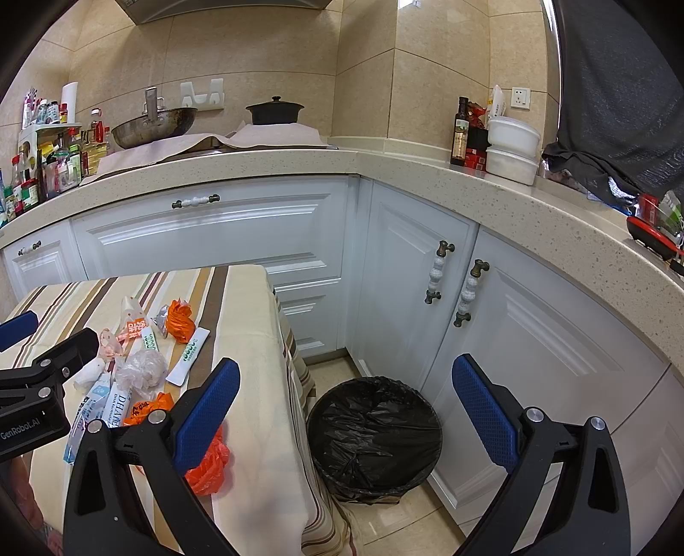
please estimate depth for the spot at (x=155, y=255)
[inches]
Somewhere near 21.1 inches.
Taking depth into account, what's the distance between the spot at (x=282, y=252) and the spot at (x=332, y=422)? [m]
That's roughly 0.445 meters.
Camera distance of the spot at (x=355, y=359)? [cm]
The camera is 90.5 centimeters from the spot at (x=355, y=359).
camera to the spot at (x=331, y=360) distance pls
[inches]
It's about 40.7 inches away.
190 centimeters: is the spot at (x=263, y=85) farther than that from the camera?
No.
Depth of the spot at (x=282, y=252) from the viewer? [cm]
About 68.9 centimeters.
